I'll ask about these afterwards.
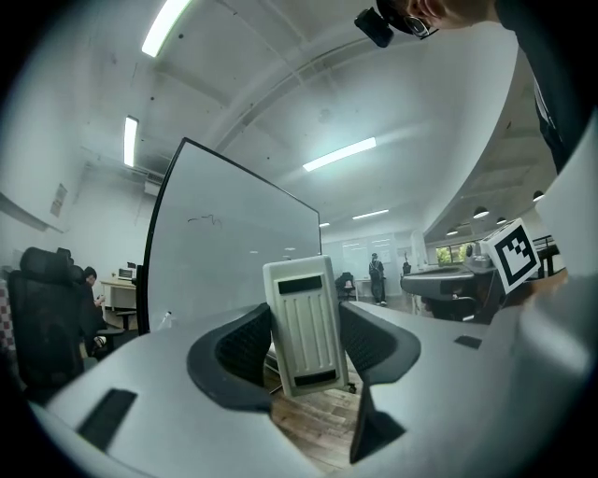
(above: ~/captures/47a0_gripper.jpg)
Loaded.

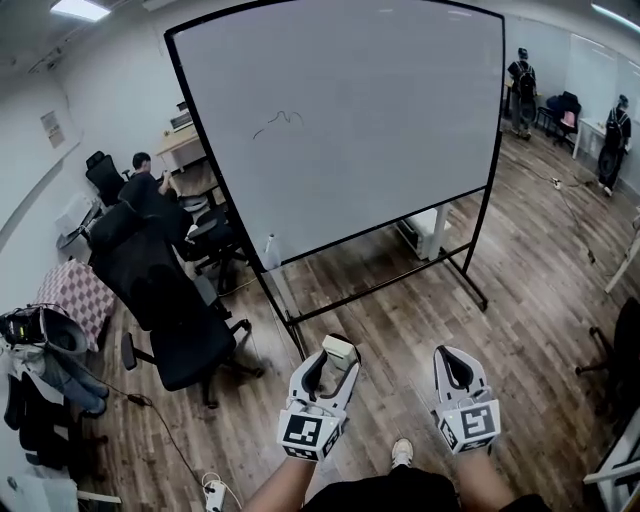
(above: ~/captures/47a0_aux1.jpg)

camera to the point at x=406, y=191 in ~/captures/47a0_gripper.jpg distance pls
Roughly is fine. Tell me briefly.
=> Roughly 14 feet from the viewpoint.
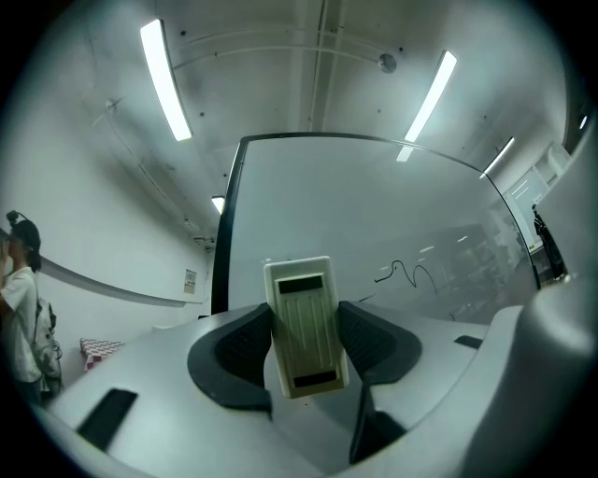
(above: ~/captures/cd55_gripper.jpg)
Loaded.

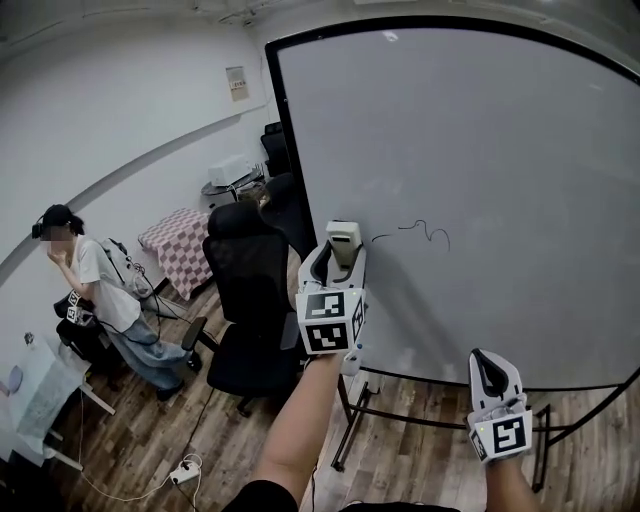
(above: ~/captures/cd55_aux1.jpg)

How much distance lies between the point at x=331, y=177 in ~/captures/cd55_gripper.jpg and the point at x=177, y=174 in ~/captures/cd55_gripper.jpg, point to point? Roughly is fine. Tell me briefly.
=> Looks like 9 feet.
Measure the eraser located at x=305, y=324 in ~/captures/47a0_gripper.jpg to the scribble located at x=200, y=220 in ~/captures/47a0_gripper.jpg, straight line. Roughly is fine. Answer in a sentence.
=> That's roughly 2 feet.
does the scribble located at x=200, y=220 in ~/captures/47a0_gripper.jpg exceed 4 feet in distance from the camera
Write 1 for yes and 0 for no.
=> 0
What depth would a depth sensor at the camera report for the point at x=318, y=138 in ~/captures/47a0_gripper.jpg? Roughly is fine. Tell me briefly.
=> 8 feet from the camera.
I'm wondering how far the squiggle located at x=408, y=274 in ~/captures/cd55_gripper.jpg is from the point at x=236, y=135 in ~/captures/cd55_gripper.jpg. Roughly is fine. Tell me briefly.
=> About 8 feet apart.
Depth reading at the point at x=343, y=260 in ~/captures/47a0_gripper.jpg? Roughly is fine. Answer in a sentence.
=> The depth is 18 feet.
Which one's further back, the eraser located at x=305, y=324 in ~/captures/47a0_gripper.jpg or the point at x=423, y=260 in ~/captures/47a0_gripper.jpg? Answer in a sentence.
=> It would be the point at x=423, y=260 in ~/captures/47a0_gripper.jpg.
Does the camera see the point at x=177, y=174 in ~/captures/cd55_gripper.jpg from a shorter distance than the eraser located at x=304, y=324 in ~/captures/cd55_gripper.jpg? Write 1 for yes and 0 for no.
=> 0
